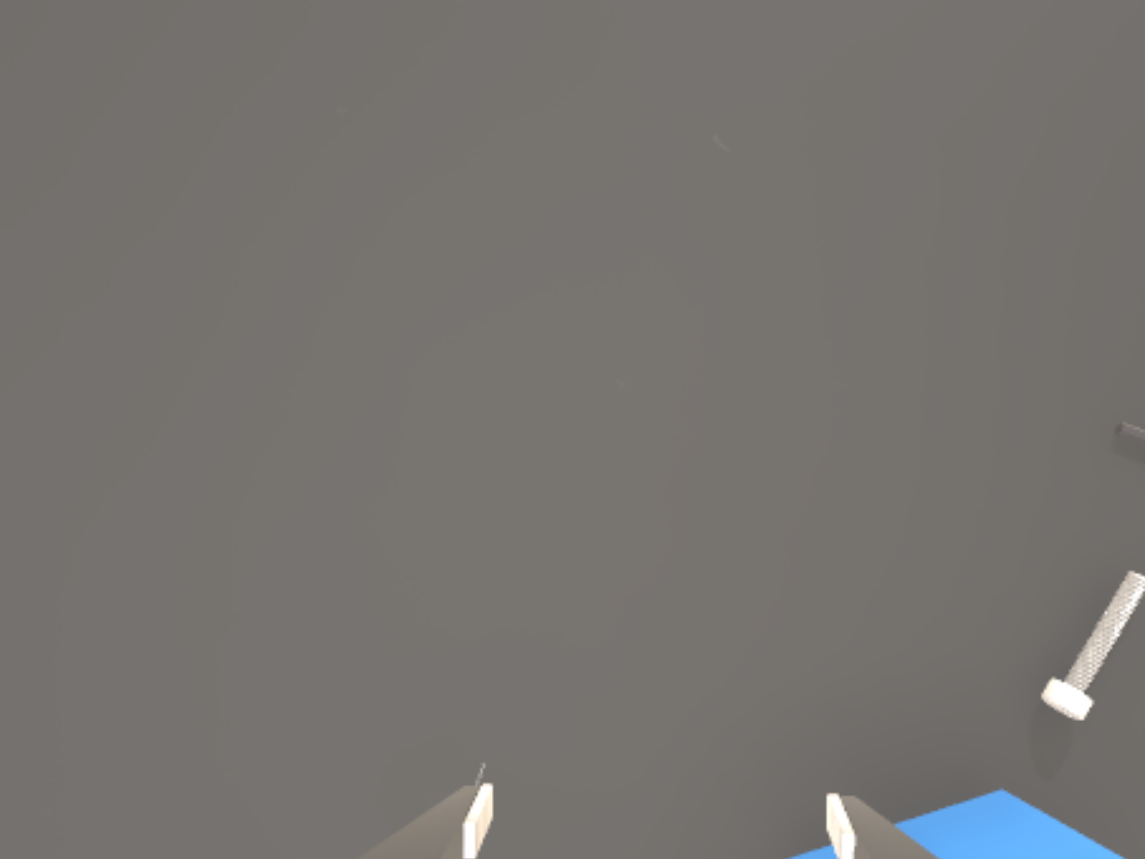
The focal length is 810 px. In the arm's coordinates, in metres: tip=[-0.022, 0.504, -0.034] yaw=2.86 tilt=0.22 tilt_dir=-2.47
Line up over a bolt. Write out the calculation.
Bolt: at (1095, 650)
Going straight down, the gripper lands at: (640, 756)
Gap right in the picture ≈ 0.103 m
Gap up in the picture ≈ 0.025 m
Picture right, in the arm's axes = (cos(yaw), sin(yaw)) = (cos(2.86), sin(2.86)) = (-0.961, 0.278)
Picture up, in the arm's axes = (-sin(yaw), cos(yaw)) = (-0.278, -0.961)
Move = gap right * picture right + gap up * picture up = 0.103 * (-0.961, 0.278) + 0.025 * (-0.278, -0.961) = (-0.106, 0.005) m
New position = tip + move = (-0.022, 0.504) + (-0.106, 0.005) = (-0.128, 0.509) m
Length of the move = sqrt((-0.106)^2 + 0.005^2) = 0.106 m
Lined up before moving (within 0.02 m)? 0.106 >= 0.02, so no
